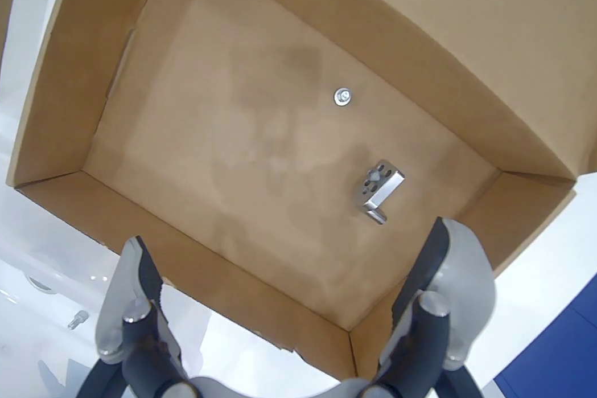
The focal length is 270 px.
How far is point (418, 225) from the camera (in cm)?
23.7
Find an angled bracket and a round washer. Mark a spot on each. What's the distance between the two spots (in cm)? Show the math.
Angled bracket: at (380, 191), depth: about 20.5 cm
Round washer: at (341, 97), depth: about 20.4 cm
Difference across the image: about 7.7 cm
Depth difference = 20.5 - 20.4 = 0.1 cm
Total distance = sqrt(difference across the image^2 + depth difference^2) = sqrt(7.7^2 + 0.1^2) = 7.7 cm
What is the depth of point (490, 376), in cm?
29.0
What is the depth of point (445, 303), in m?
0.079
